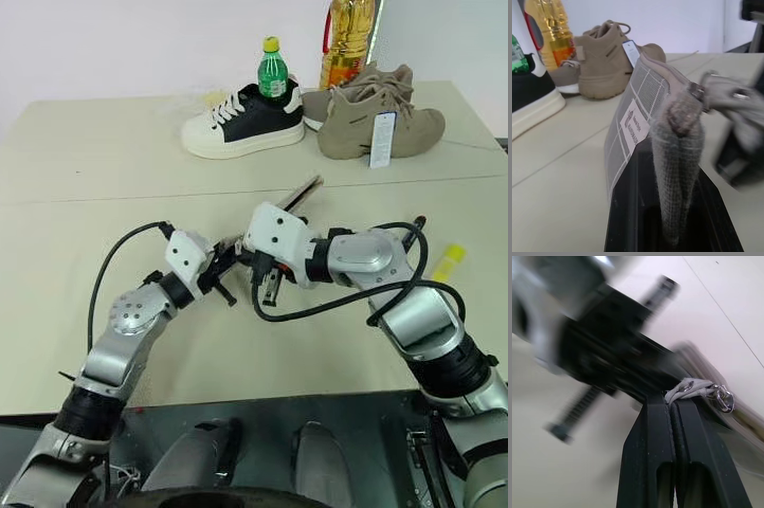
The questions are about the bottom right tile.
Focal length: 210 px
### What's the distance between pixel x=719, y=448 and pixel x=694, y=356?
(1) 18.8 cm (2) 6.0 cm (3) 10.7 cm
2

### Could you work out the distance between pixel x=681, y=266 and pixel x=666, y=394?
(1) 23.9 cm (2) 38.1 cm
2

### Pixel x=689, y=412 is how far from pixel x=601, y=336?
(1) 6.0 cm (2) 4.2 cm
1

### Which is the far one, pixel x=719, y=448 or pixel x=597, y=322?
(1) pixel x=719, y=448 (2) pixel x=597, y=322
2

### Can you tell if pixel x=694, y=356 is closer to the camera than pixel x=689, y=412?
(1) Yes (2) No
2

